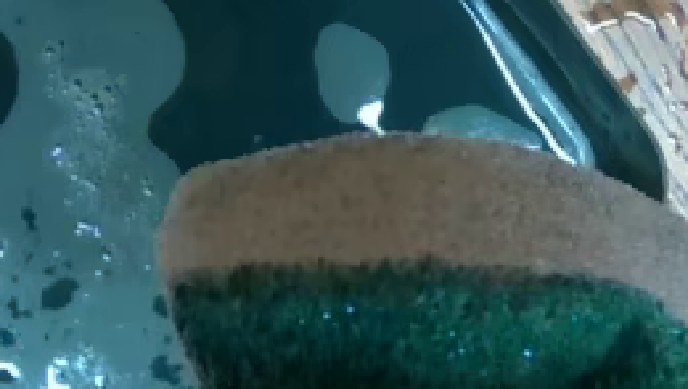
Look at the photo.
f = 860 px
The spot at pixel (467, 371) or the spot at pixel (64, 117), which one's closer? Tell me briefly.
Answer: It's the spot at pixel (467, 371).
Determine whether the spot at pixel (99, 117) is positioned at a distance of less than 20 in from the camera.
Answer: yes
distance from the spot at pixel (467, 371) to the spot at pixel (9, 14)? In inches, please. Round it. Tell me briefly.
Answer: It comes to 8 in.
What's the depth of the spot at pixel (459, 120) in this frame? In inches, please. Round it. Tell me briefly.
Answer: 10 in from the camera.
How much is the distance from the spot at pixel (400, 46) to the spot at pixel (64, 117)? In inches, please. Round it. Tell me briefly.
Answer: Around 4 in.
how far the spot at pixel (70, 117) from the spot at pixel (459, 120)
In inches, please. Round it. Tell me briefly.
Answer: Around 4 in.
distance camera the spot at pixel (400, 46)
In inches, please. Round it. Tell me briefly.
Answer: 10 in from the camera.
